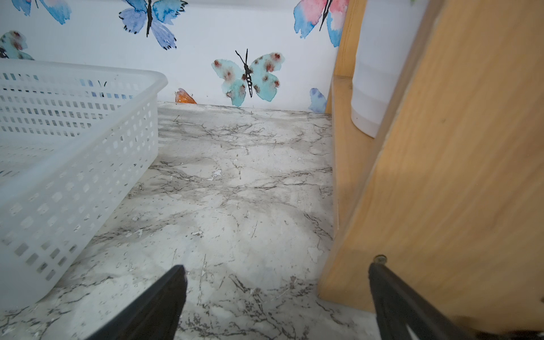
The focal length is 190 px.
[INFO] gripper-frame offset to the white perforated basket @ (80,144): Left: 140 millimeters, up: 41 millimeters, forward: 65 millimeters.
